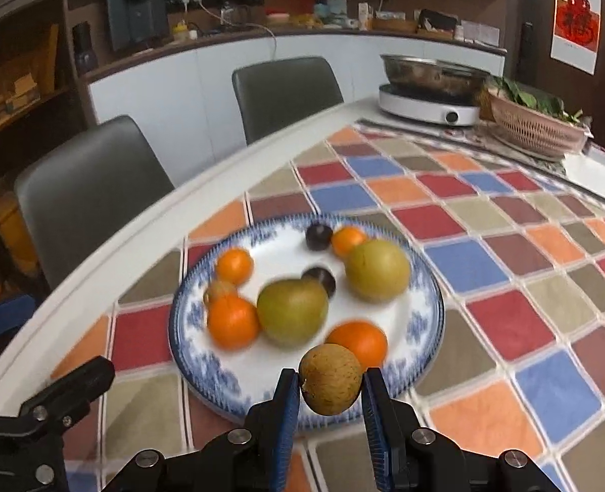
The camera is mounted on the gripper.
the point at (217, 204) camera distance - 39.4 centimeters
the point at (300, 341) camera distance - 20.1 centimeters
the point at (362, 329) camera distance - 18.3 centimeters
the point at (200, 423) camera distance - 17.4 centimeters
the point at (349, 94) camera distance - 170.0 centimeters
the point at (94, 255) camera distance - 34.1 centimeters
